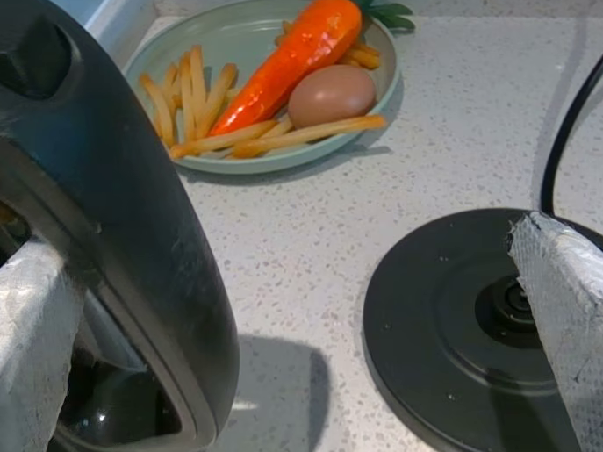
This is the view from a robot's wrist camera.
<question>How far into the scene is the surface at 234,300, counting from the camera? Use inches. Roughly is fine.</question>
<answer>12 inches</answer>
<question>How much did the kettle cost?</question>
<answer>Can't tell from the photo.</answer>
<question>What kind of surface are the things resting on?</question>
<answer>They are on a pale, speckled countertop.</answer>
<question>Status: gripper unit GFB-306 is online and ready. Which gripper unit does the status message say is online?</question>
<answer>GFB-306</answer>
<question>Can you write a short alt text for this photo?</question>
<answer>A dark kettle held near its round black base, with a plate of fries, a carrot and an egg behind it on a speckled counter.</answer>
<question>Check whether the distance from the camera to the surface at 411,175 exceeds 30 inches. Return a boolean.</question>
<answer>false</answer>
